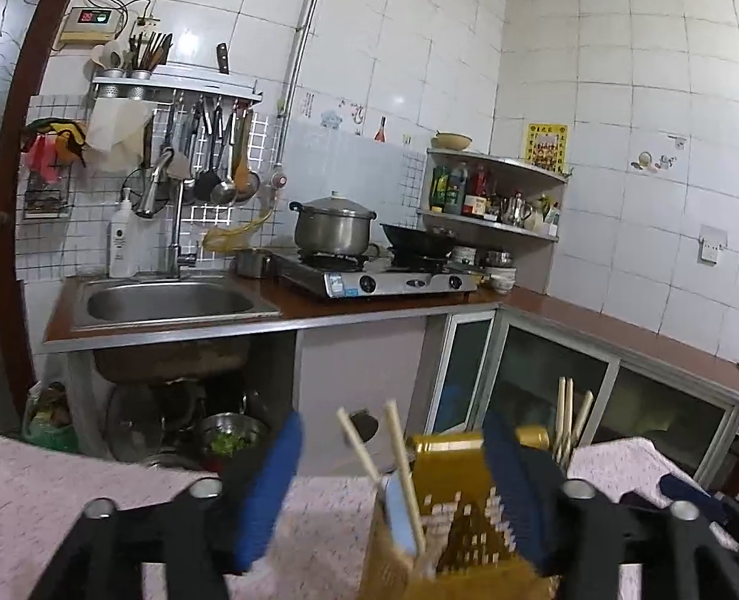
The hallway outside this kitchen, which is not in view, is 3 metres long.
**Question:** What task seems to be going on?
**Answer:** Handling chopsticks at a basket

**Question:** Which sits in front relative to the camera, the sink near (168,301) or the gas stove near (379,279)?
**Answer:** the sink

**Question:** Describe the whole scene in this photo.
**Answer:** This is a kitchen with white tiled walls, a brown counter holding a metal sink and a gas stove, and utensils hanging above the sink. In the foreground, dark gripper parts with blue pads are near a yellowish-brown basket with chopstick-like sticks on a pale speckled surface.

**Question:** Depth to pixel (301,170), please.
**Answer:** 146.7 cm

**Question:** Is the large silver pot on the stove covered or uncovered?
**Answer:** The pot is covered with a lid.

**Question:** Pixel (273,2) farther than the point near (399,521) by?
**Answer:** 95.0 cm

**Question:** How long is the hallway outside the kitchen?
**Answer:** The hallway is 3 metres long.

